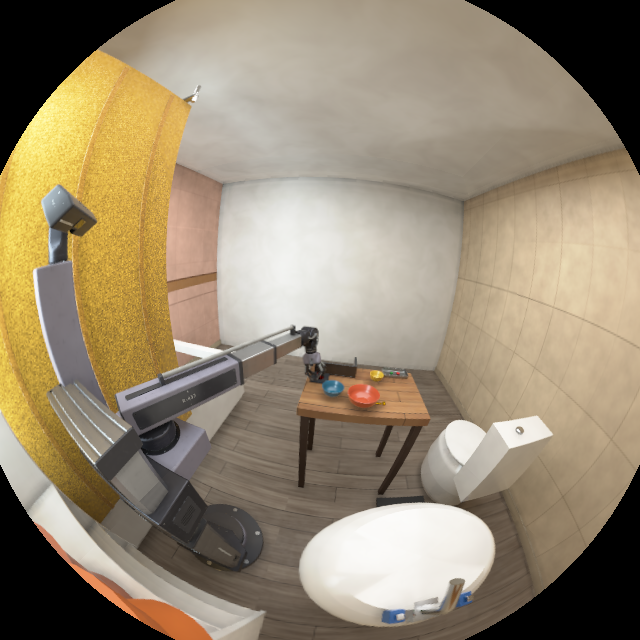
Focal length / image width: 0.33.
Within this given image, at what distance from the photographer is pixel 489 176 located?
1228mm

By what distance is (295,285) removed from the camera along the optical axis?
2.798 metres

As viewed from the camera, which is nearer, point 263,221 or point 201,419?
point 201,419

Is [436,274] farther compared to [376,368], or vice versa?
[376,368]

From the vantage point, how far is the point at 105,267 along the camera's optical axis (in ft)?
1.534

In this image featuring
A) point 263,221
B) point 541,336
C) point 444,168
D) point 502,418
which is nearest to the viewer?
point 541,336

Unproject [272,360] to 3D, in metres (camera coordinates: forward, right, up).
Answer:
(0.776, -0.179, -0.153)

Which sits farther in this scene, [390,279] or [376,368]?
[376,368]

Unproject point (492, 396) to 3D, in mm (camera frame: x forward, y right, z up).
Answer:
(1450, 1643, -729)

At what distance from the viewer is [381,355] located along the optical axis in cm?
292.6

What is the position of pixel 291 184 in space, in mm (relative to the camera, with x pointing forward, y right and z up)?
(2398, -379, 1801)

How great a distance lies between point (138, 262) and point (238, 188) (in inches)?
98.98

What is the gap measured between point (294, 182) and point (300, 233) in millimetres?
733

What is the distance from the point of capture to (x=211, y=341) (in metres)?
2.964

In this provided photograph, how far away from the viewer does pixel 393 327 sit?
2785mm

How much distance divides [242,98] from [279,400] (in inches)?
103.83

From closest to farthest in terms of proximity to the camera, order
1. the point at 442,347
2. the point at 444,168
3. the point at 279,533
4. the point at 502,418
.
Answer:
the point at 279,533 < the point at 502,418 < the point at 444,168 < the point at 442,347

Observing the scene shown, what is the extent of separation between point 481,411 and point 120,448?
8.183ft

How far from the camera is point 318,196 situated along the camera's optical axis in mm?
2411

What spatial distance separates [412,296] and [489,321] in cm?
111.5

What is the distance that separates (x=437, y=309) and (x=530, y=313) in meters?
1.527

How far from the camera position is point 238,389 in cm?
184.3

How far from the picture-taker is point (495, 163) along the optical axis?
0.979 metres
